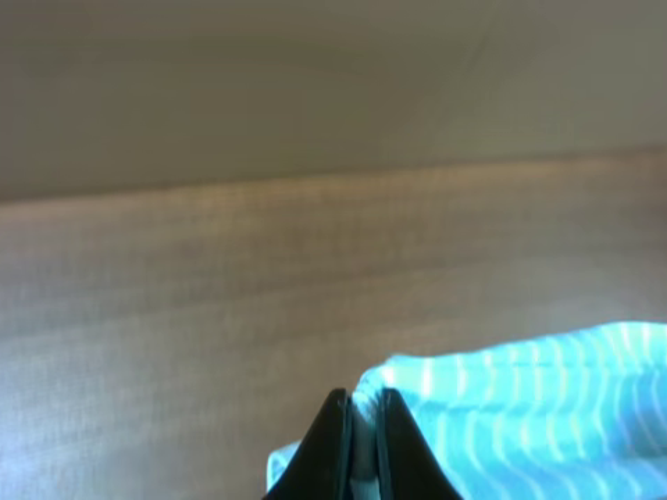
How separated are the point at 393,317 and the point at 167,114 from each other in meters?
0.208

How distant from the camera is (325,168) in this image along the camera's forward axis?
369 millimetres

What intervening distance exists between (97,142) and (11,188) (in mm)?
86

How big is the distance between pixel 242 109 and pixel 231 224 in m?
0.104

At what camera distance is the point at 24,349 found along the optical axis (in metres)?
0.312

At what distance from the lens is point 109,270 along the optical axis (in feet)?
1.110

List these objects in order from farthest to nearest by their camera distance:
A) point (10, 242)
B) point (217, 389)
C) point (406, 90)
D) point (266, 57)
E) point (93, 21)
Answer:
point (10, 242), point (217, 389), point (406, 90), point (266, 57), point (93, 21)

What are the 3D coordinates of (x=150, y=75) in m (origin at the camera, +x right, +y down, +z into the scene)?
(-0.097, -0.094, 0.250)

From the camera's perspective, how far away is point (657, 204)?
0.416 meters

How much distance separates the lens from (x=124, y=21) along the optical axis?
0.708 ft

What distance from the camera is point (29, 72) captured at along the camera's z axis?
0.237 metres

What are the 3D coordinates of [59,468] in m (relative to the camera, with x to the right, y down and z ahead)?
(-0.167, 0.134, 0.287)

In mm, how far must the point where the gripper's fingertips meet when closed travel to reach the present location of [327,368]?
236

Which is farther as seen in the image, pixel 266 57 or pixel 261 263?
pixel 261 263

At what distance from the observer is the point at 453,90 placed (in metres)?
0.298

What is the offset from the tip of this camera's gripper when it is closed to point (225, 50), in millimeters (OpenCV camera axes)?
(-62, -138, 145)

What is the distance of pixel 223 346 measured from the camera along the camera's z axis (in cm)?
32.4

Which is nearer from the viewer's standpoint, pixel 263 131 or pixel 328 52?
pixel 328 52

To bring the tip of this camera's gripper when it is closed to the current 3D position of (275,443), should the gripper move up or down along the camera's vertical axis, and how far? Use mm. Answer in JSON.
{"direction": "down", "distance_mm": 95}

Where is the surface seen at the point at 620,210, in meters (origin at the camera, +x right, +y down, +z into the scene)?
(0.274, -0.038, 0.407)

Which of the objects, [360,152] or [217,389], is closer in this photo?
[217,389]

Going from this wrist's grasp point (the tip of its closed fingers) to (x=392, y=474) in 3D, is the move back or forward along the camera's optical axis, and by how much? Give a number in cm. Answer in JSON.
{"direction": "back", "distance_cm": 3.5}

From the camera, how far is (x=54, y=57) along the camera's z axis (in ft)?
0.756

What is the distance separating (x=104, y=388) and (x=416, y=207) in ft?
0.875

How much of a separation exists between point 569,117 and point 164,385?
0.366 meters

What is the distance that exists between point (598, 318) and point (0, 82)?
0.432 meters

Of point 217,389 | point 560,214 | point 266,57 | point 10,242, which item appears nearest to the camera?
point 266,57
